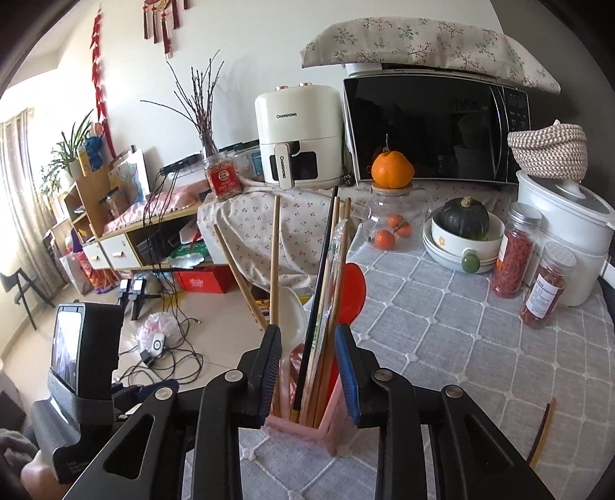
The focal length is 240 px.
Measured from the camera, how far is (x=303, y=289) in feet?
2.249

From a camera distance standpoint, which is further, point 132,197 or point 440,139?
point 132,197

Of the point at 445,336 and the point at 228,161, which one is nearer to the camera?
the point at 445,336

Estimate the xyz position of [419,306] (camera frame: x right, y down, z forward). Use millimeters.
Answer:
(166, 54, 326)

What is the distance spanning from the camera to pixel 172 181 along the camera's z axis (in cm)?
85.3

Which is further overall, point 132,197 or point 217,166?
point 132,197

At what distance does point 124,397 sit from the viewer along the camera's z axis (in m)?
0.140

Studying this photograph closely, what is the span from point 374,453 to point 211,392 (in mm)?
205

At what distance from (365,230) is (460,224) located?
0.226 metres

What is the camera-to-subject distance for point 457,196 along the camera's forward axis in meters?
0.467

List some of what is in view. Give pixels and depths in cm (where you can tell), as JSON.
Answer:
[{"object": "white spoon", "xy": [290, 312], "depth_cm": 18.8}, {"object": "black chopstick", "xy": [321, 277], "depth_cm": 17.7}, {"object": "microwave", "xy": [431, 127], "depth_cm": 38.8}, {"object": "red spoon", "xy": [352, 292], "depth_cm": 17.5}, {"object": "holder", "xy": [331, 423]}, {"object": "dark squash", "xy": [463, 235], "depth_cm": 33.7}]

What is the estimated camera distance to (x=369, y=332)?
31.1 centimetres

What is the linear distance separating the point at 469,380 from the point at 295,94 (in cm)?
64.8

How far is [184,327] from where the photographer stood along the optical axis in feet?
2.797

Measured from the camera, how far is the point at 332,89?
18.95 inches

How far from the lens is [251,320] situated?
82.9 centimetres

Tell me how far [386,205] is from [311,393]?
37.3cm

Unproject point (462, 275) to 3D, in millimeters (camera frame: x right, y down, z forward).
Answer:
(269, 9, 356)
